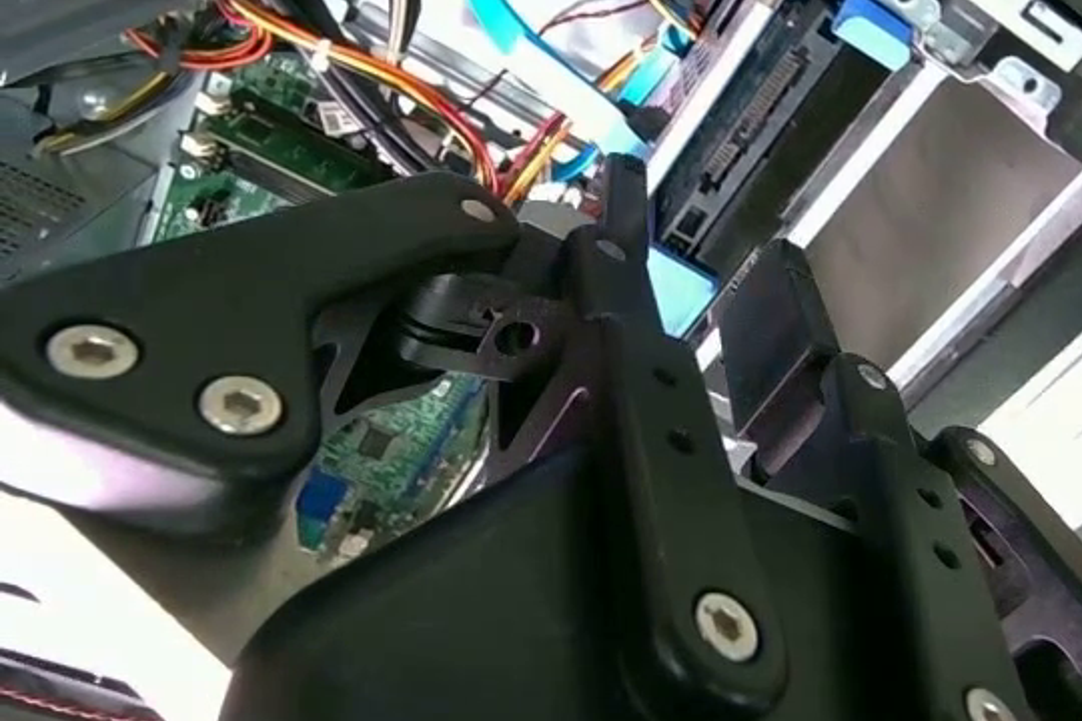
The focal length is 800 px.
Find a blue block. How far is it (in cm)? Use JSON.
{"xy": [866, 25], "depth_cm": 16.1}
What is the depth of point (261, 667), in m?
0.055
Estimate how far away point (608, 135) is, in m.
0.153
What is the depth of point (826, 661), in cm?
7.5
